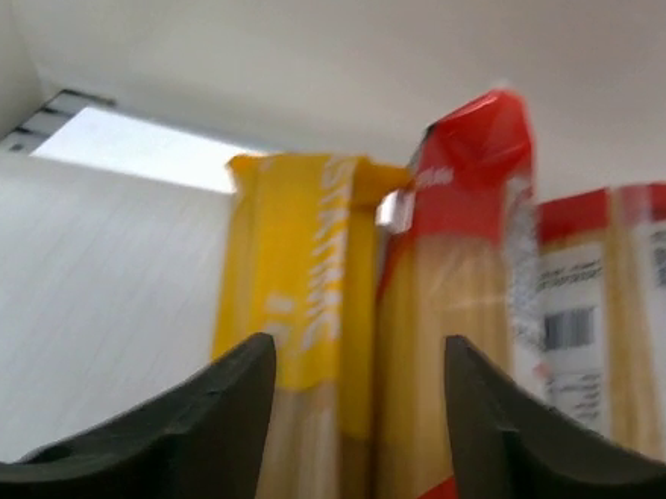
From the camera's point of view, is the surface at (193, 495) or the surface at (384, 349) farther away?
The surface at (384, 349)
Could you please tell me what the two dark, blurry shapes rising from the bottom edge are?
Gripper fingers
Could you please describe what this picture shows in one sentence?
A blurry close-up shows several upright packs in yellow, red and tan in front of a pale background, with two dark gripper fingers at the bottom of the view.
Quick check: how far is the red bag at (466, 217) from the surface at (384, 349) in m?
0.068 m
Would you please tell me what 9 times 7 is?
63
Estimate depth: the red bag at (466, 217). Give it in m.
0.237 m
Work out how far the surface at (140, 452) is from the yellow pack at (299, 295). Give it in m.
0.133 m
